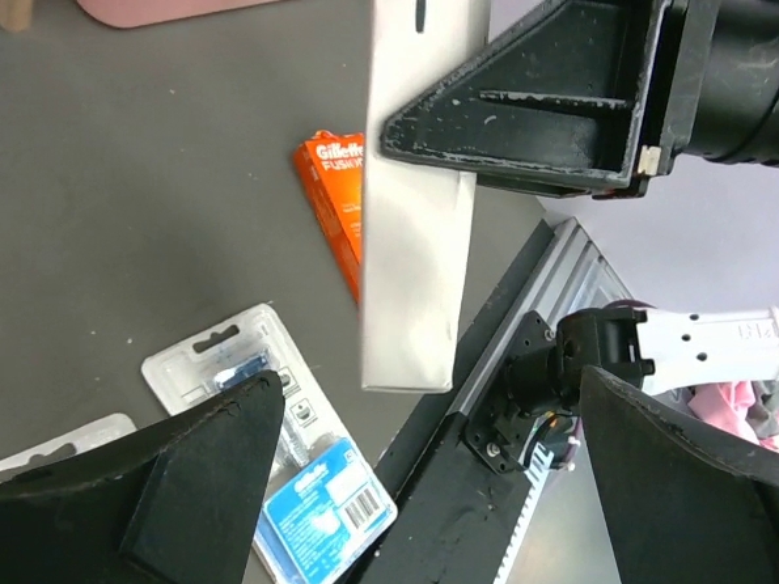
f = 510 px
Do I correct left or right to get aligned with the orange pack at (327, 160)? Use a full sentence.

To grasp the orange pack at (327, 160), the jaws have to slide left.

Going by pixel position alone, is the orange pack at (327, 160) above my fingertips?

Yes.

